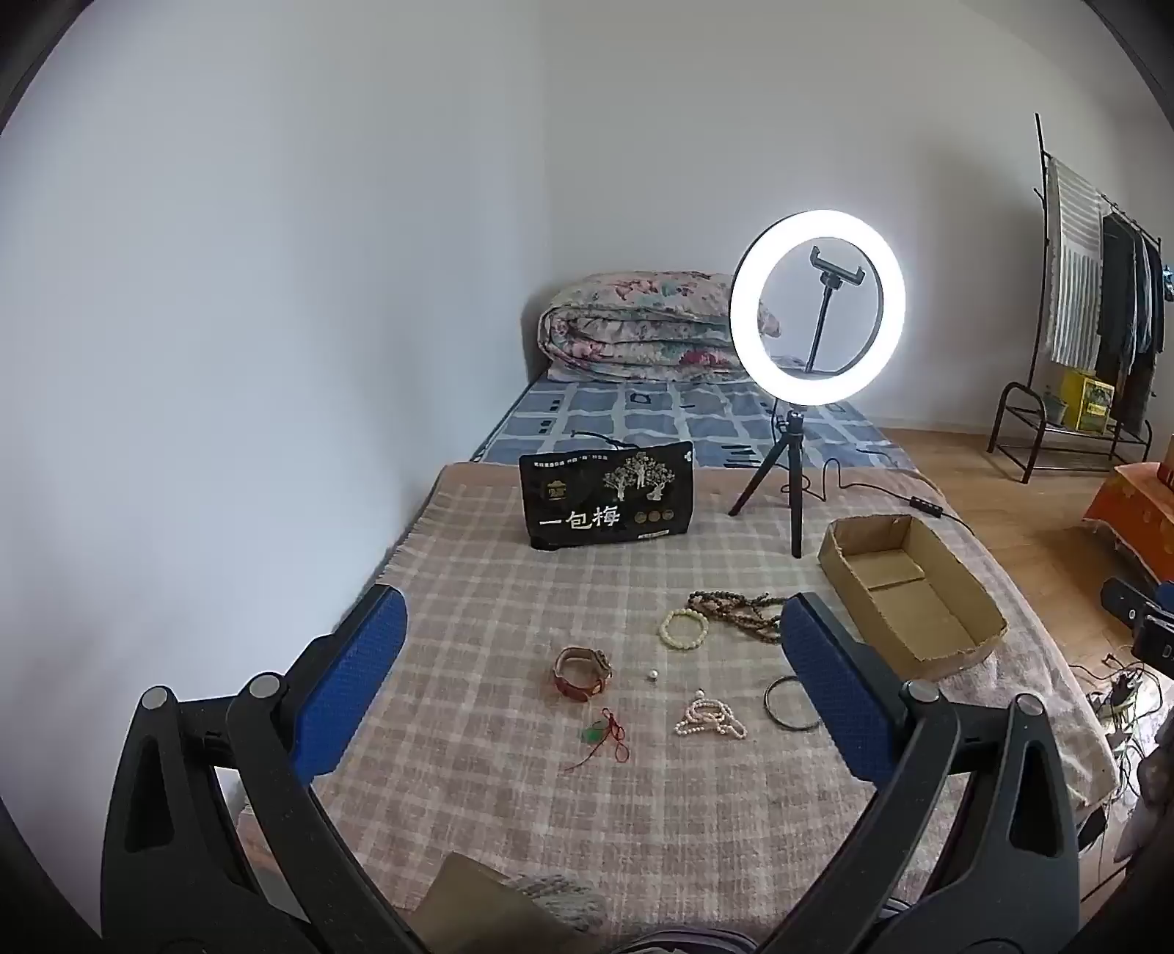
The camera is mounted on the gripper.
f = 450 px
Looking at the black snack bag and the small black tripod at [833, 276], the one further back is the black snack bag.
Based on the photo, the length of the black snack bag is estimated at 23.7cm.
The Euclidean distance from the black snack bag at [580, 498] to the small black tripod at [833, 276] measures 44.3cm.
